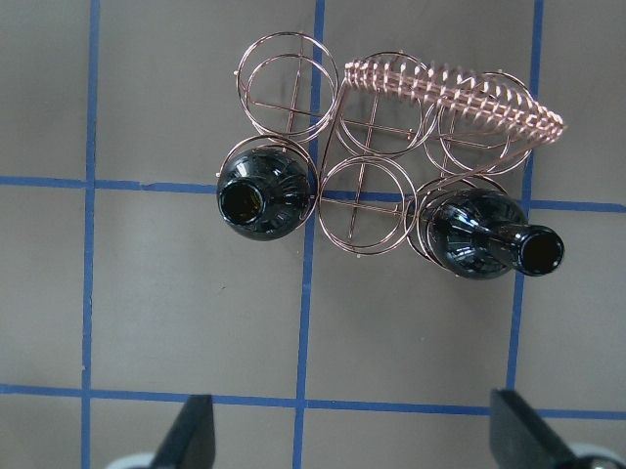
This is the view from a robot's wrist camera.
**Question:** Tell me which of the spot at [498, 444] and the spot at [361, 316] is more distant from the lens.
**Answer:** the spot at [361, 316]

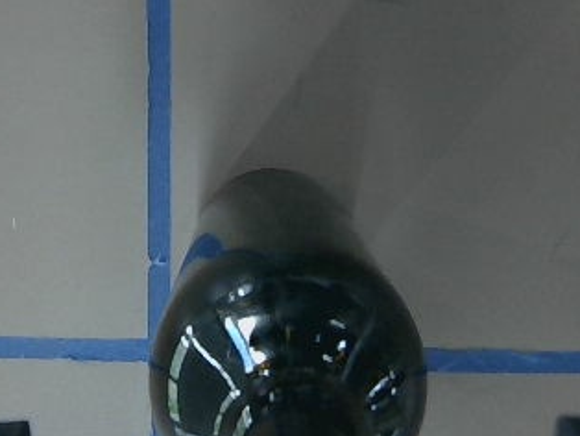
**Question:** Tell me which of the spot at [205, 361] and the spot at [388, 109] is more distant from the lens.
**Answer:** the spot at [388, 109]

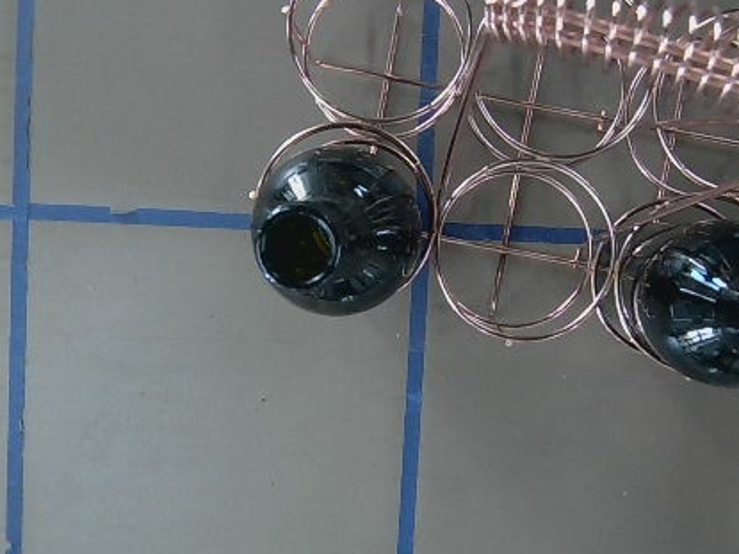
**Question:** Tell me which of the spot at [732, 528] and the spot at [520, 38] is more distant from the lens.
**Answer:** the spot at [732, 528]

